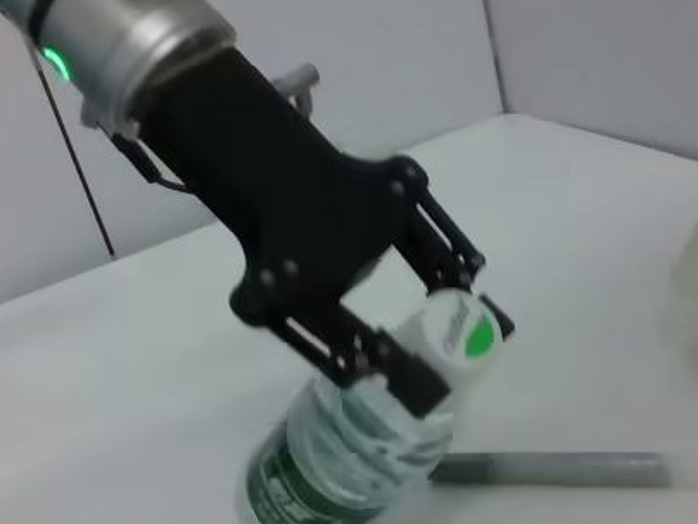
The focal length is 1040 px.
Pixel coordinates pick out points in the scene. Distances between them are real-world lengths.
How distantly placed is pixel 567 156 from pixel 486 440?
404 millimetres

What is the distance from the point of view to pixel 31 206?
90.2 cm

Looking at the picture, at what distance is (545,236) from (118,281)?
35.6cm

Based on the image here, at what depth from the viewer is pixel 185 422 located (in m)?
0.62

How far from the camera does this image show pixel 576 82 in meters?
0.91

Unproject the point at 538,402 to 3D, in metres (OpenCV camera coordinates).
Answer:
(0.100, 0.074, 0.550)

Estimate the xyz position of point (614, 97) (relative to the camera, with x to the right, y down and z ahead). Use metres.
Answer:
(0.217, -0.134, 0.868)

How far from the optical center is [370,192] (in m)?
0.37

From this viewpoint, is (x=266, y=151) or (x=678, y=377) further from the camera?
(x=678, y=377)

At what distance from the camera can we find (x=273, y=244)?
1.164 ft

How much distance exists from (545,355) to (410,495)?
0.447 ft

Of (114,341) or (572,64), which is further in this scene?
(572,64)

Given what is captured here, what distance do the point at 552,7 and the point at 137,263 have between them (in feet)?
1.35

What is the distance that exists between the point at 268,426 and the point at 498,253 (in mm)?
229

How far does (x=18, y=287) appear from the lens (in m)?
0.91

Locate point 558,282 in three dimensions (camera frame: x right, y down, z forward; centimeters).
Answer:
(13.5, 1.3, 67.0)

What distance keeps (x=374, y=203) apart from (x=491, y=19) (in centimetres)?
67.6

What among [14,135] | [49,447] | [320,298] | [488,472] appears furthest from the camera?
[14,135]

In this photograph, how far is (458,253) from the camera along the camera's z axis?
39.3 cm

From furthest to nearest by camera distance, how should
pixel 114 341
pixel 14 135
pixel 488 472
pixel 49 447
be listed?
pixel 14 135 → pixel 114 341 → pixel 49 447 → pixel 488 472

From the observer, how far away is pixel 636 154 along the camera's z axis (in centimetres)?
83.8

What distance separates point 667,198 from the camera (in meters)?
0.75

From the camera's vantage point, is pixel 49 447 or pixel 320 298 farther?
pixel 49 447
